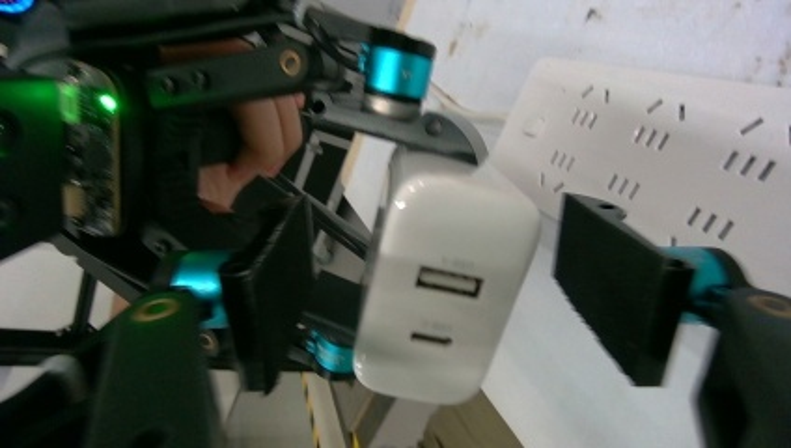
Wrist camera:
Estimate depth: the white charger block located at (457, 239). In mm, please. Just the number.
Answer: 60
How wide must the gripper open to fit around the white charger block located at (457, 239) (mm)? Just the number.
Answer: 23
